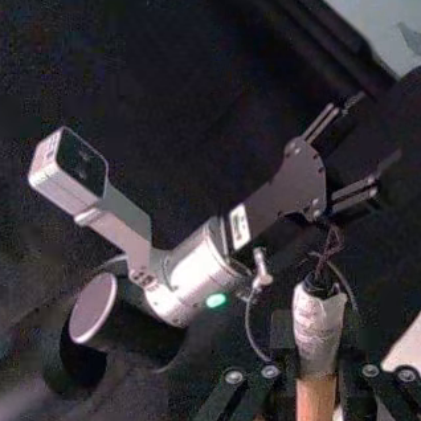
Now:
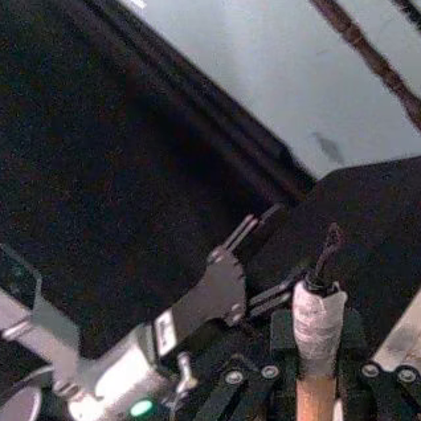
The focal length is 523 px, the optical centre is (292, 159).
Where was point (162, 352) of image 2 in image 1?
[236, 246]
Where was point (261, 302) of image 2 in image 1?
[345, 197]
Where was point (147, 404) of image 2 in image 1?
[222, 297]
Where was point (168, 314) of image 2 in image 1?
[242, 208]
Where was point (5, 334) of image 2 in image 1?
[76, 219]
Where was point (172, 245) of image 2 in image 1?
[246, 143]
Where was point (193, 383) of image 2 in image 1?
[269, 279]
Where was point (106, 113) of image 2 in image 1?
[177, 5]
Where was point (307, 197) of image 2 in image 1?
[386, 97]
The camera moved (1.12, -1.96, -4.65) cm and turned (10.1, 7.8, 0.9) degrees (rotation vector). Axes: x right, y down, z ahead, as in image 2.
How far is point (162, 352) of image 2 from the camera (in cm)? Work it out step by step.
In image 1: (236, 246)
Lens distortion: small
With the camera's turn undone = (236, 246) rotated by (-10.1, -7.8, -0.9) degrees = (160, 350)
Shift in x = 160 - 162 = -2 px, too small to triangulate
Estimated depth ≈ 39.9 cm
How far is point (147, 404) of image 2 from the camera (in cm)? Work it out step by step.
In image 1: (222, 297)
Lens distortion: small
With the camera's turn undone = (222, 297) rotated by (-10.1, -7.8, -0.9) degrees = (143, 409)
Shift in y = 409 - 404 = 5 px, too small to triangulate
Estimated depth ≈ 40.9 cm
